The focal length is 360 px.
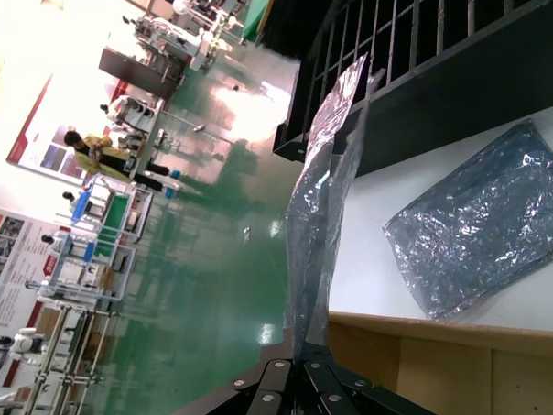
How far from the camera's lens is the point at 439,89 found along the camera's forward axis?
0.414 m

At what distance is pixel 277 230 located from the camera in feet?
8.195

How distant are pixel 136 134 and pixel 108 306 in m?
3.086

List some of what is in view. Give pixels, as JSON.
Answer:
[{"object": "bag", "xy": [323, 193]}]

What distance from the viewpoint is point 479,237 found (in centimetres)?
42.6

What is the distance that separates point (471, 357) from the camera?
39.6cm

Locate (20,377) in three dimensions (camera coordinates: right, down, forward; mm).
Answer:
(-4147, 2762, 5782)

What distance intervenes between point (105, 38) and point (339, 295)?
7.729 m

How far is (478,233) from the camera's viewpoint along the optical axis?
0.429 metres

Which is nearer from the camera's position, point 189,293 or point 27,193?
point 189,293

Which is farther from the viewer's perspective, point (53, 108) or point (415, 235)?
point (53, 108)

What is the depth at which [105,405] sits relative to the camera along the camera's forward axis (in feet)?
15.285

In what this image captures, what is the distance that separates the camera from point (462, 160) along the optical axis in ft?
1.619

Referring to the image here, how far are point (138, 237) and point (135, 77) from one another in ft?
9.854

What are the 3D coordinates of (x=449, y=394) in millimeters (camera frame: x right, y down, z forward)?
(198, 214, 404)

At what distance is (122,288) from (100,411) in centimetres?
185.1

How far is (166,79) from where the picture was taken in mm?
6748

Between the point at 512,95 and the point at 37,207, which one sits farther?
the point at 37,207
